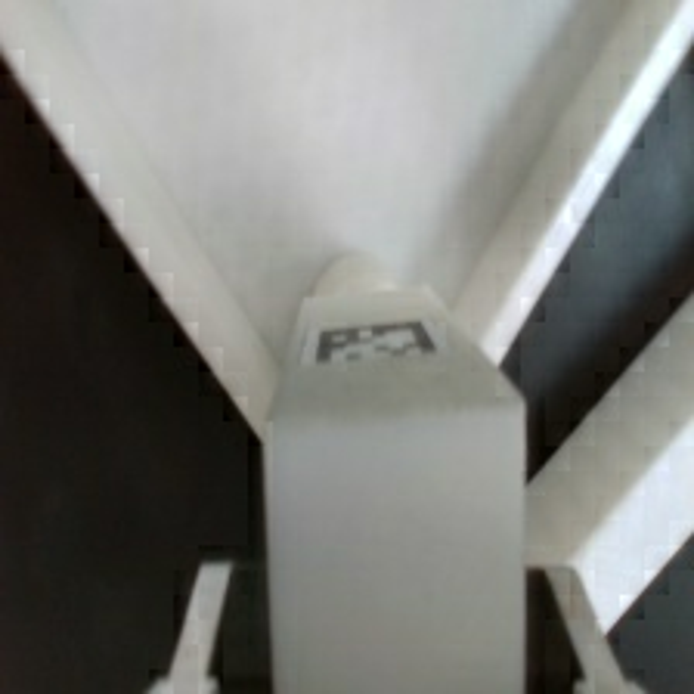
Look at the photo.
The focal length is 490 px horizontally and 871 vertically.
**Question:** Does the surface at (531, 388) appear deeper in the image than the surface at (75, 184)? Reply YES or NO.
**Answer:** YES.

**Question:** Work out how much farther the surface at (531, 537) lies from the camera than the surface at (426, 559) does. Use centimeters. Number only.
**Answer:** 9.8

**Question:** How far apart, point to point, are the surface at (357, 60) and the surface at (509, 48), in centimeters? Number only.
**Answer:** 4.6

**Question:** Is the surface at (481, 128) nearer than 30 centimeters to the camera or not? Reply YES or NO.
**Answer:** YES.

**Question:** Tell me the distance from the viewpoint to the surface at (357, 60). Use centimeters. Number only.
**Answer:** 14.3

**Question:** If you stretched a string from the surface at (481, 128) straight to the surface at (531, 537), how long would it be, in centimeters? Number only.
**Answer:** 7.5

